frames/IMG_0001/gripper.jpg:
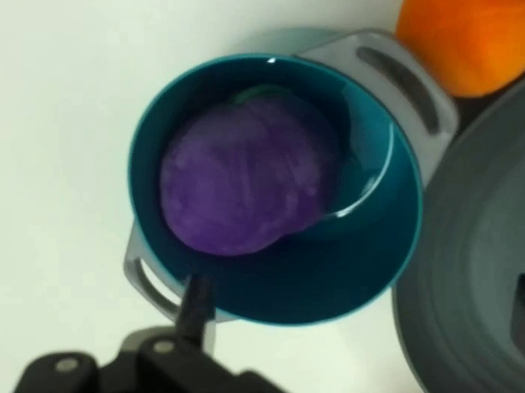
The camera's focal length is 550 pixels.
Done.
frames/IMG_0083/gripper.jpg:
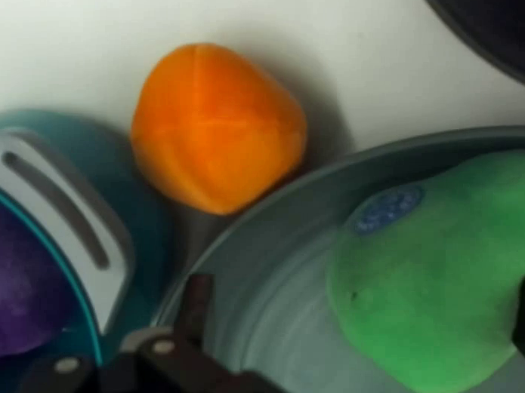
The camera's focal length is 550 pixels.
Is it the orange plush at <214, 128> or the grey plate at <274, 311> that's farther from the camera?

That's the grey plate.

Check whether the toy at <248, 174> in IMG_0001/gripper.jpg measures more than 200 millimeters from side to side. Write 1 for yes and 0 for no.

0

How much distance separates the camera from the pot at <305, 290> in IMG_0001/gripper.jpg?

The camera is 249 millimeters from the pot at <305, 290> in IMG_0001/gripper.jpg.

